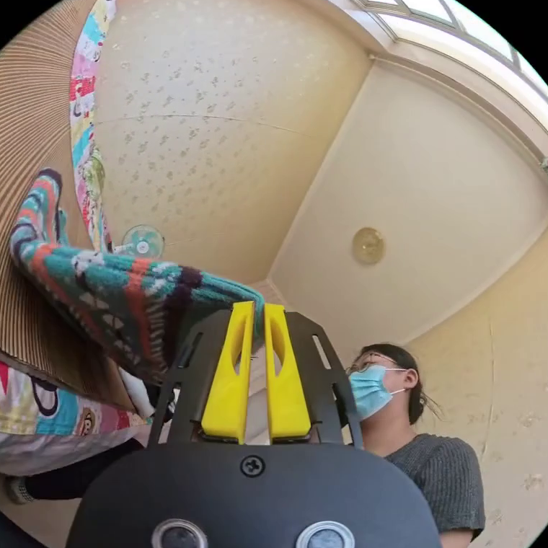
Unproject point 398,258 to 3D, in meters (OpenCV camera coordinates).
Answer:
(1.423, -0.220, 2.122)

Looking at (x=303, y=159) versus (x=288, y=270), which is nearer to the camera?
(x=303, y=159)

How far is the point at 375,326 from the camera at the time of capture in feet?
8.113

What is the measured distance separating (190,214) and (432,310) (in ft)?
9.482

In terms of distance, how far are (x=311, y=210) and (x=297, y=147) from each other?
95.1cm

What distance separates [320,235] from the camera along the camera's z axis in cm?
292.0

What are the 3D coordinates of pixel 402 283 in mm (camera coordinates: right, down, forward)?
(1499, 64, 2127)

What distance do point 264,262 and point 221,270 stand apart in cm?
86.3

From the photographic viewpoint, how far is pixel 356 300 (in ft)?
8.680

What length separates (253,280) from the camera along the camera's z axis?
3889 millimetres

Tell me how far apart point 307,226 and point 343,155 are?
1150 mm

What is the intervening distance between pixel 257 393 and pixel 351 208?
2.940 m

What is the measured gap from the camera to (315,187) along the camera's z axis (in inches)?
110.02

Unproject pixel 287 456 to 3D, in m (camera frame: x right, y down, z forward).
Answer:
(0.004, 0.049, 0.041)

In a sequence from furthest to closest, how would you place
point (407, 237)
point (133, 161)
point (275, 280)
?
point (275, 280) > point (407, 237) > point (133, 161)

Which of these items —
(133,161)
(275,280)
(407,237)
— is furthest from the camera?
(275,280)

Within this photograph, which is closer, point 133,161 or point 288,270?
point 133,161

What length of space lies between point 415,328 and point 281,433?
2.674 meters

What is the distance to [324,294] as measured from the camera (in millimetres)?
3069

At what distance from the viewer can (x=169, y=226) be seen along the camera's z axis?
2.081m

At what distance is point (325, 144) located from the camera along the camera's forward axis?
239.6 centimetres

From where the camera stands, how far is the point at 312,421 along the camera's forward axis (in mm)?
58

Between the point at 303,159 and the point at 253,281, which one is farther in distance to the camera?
the point at 253,281
